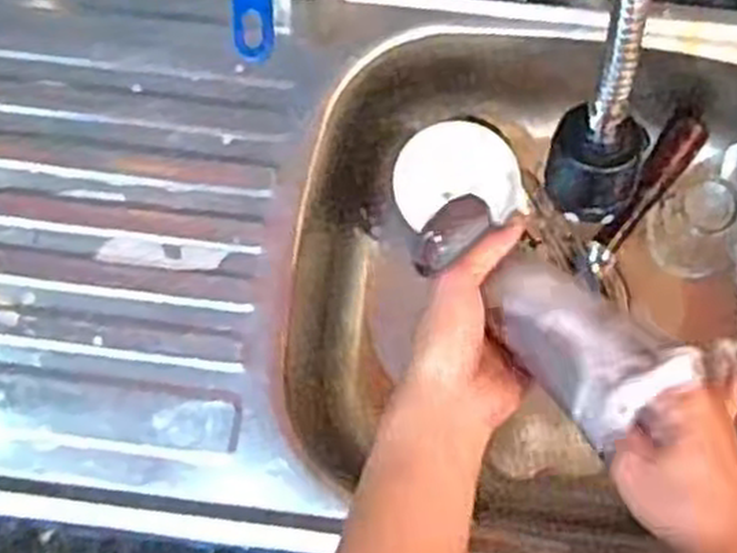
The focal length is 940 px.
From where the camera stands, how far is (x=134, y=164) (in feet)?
2.210

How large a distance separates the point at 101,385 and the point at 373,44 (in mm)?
302

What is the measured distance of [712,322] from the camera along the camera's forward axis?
725 mm

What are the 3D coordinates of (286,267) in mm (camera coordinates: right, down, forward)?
(-53, -6, 648)

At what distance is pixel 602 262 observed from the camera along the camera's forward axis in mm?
724

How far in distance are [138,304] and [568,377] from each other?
0.300m

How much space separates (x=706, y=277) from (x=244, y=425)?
1.248ft

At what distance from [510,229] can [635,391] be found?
0.377 feet

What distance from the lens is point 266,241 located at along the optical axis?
0.653m

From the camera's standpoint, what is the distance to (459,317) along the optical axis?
509 mm

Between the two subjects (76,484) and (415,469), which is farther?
(76,484)

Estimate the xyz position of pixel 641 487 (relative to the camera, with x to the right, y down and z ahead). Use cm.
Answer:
(14.2, 10.9, 47.5)

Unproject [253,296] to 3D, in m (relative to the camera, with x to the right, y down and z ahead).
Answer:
(-0.074, 0.014, 0.644)

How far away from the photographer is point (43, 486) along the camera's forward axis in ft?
2.073

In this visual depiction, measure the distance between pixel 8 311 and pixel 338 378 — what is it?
8.94 inches

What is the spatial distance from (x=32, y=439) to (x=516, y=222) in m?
0.348

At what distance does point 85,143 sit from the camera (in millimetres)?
687

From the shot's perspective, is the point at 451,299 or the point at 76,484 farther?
the point at 76,484

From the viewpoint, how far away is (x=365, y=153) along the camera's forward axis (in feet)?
2.444

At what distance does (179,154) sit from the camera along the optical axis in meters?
0.670
